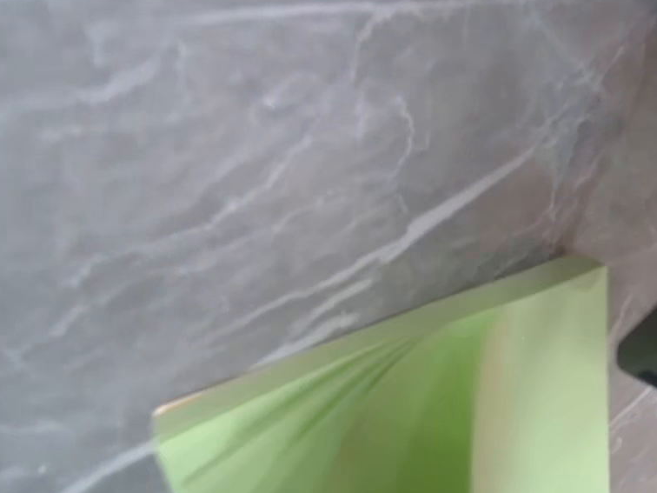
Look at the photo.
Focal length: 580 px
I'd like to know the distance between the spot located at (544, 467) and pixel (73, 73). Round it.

10 cm.

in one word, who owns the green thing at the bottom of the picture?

unknown

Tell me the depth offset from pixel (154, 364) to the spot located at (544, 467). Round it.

2 cm.

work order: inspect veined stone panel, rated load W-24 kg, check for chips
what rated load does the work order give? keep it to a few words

W-24 kg

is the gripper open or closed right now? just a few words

can't tell from this view

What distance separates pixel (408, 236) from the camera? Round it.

10 cm.

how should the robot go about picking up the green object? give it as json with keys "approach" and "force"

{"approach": "line up slowly with an exposed edge and avoid scraping the surface beside it", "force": "gentle, in case it bends or dents"}

